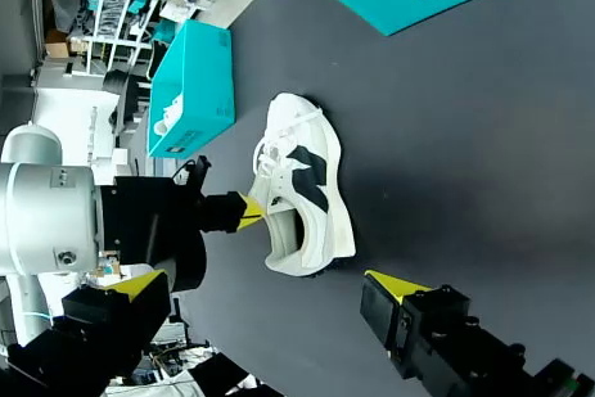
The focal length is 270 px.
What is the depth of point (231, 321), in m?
0.657
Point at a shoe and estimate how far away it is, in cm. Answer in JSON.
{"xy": [296, 157], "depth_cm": 37.1}
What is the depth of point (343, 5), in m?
0.379
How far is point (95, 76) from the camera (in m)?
4.172
